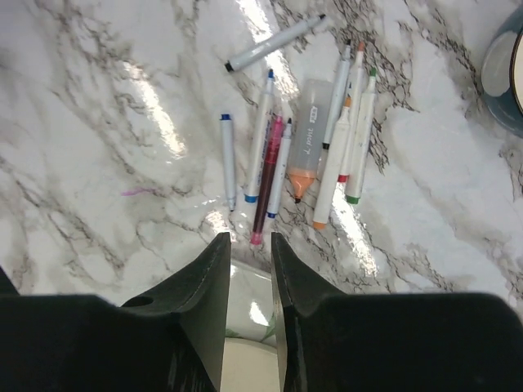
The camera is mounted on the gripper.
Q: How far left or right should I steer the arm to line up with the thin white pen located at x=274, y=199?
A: Right 1.7 cm.
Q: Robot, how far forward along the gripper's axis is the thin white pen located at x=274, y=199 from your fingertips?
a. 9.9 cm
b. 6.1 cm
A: a
